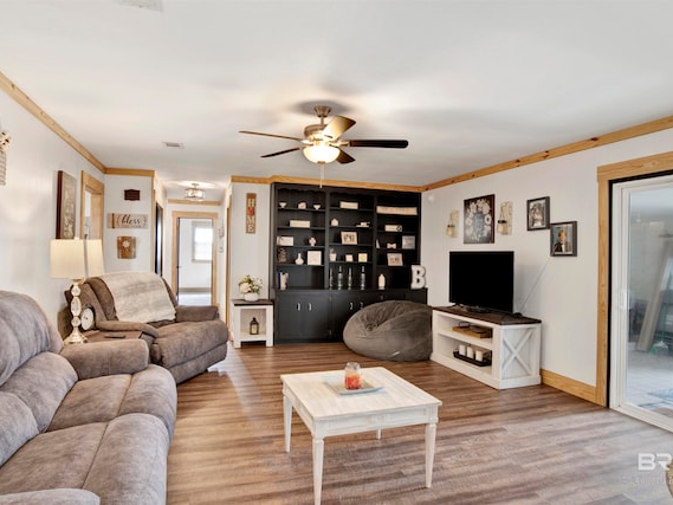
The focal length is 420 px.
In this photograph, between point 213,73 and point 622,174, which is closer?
point 213,73

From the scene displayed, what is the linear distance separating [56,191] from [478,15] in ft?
12.2

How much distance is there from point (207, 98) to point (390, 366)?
340 cm

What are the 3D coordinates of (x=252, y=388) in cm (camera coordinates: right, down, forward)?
(-79, 128, 399)

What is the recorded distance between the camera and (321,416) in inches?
85.2

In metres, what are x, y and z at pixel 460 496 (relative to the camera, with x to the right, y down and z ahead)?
(0.67, 1.31, 2.28)

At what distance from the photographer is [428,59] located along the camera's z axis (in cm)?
237

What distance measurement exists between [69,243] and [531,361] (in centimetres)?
435

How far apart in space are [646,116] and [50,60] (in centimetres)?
409

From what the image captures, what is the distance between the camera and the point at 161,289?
15.6ft

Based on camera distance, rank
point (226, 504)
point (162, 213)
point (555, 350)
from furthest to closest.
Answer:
point (162, 213) → point (555, 350) → point (226, 504)

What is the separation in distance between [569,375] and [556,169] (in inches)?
79.4

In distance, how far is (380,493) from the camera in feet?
7.51

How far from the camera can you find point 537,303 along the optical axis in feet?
14.5

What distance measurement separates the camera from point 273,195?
242 inches

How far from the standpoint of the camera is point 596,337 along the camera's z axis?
12.4 ft

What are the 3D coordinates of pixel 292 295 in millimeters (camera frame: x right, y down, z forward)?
(-617, 600, 5983)

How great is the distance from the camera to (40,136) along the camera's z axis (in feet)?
11.2

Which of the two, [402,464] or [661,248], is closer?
[402,464]

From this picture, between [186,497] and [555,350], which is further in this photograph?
[555,350]

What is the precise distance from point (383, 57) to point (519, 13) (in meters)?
0.72

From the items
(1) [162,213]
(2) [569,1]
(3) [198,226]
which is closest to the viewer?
(2) [569,1]

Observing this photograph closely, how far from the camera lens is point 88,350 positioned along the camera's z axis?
9.14 feet
